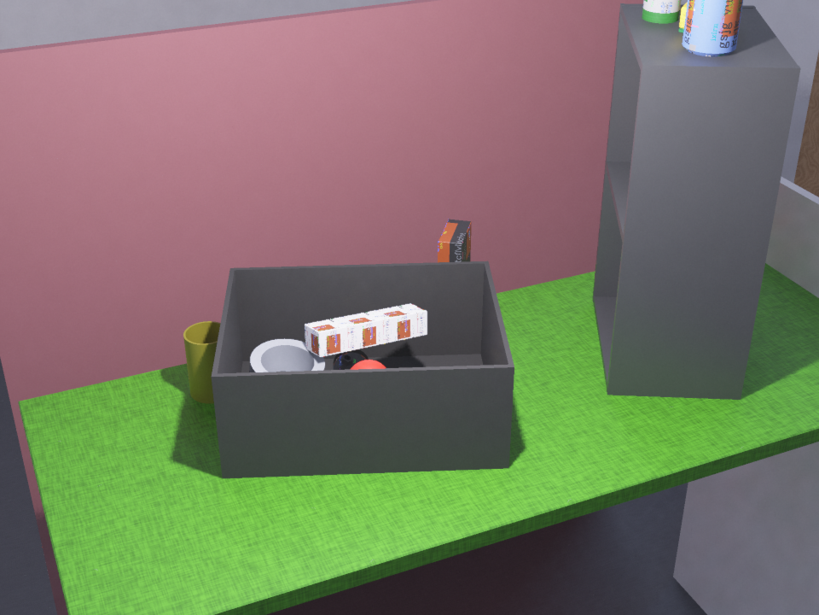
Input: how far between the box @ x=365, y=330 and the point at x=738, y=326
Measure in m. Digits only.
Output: 0.55
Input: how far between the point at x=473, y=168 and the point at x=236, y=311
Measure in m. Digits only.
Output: 0.74
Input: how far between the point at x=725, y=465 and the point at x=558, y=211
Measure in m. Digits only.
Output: 0.94
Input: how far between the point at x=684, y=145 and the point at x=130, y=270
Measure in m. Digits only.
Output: 1.07
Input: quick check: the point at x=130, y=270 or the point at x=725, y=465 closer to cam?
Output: point at x=725, y=465
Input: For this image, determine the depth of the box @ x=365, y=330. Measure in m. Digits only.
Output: 1.60
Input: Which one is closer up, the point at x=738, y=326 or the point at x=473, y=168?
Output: point at x=738, y=326
